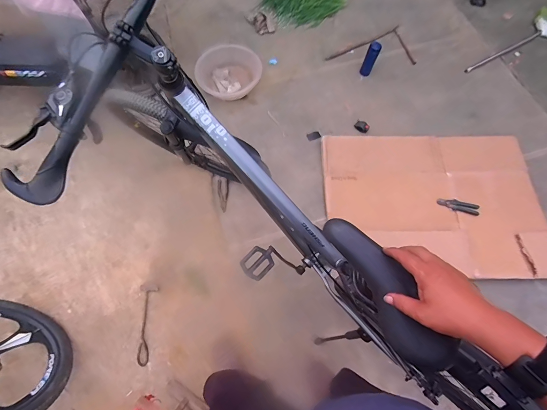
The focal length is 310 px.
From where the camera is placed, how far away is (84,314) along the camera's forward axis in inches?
48.34

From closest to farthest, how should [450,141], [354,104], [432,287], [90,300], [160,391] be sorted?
[432,287]
[160,391]
[90,300]
[450,141]
[354,104]

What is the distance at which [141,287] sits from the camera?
124.2 centimetres

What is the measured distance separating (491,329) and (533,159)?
146.0cm

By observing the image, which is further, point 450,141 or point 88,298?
point 450,141

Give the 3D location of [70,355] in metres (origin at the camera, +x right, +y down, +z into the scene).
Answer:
(-0.744, 0.553, 1.121)

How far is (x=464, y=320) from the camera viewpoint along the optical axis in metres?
0.376

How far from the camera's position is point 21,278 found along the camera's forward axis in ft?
4.149

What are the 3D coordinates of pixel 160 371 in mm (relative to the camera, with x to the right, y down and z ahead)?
(-422, 624, 1147)

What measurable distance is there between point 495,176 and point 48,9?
187.5 cm

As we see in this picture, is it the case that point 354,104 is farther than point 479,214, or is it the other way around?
point 354,104

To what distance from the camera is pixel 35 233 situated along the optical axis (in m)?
1.339

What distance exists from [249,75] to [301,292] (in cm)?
110.7

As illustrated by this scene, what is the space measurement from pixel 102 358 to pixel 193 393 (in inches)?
15.07

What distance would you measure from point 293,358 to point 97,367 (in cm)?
74.4

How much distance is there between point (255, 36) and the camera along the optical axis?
1733mm

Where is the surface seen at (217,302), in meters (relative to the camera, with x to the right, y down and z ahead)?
(-0.224, 0.391, 1.228)

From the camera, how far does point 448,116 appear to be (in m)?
1.585

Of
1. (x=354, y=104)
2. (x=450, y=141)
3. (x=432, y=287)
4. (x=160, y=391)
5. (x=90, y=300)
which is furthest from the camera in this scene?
(x=354, y=104)

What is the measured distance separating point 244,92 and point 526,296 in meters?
1.499

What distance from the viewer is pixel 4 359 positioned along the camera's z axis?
123.1 cm

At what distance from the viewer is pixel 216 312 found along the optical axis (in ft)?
3.978

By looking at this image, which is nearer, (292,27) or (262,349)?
(262,349)
